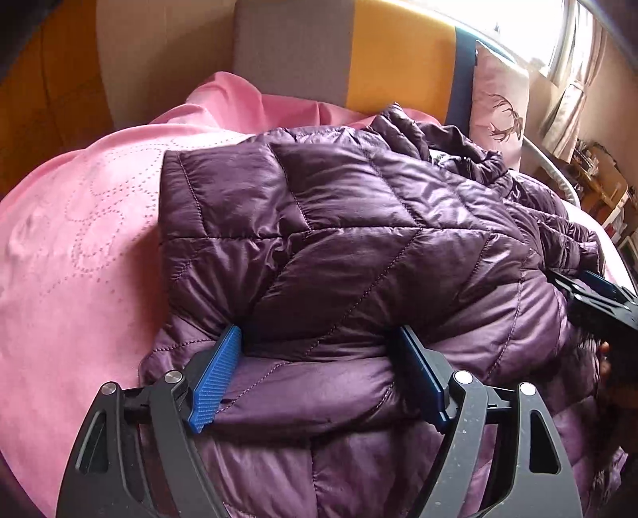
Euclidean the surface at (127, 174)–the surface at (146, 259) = 14.3 cm
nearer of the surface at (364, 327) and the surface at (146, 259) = the surface at (364, 327)
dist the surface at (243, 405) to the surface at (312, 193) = 9.9 cm
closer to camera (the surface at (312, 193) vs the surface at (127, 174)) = the surface at (312, 193)
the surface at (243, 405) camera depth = 8.1 cm
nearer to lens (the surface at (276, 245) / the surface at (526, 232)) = the surface at (276, 245)
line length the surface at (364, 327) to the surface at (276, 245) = 5.2 cm
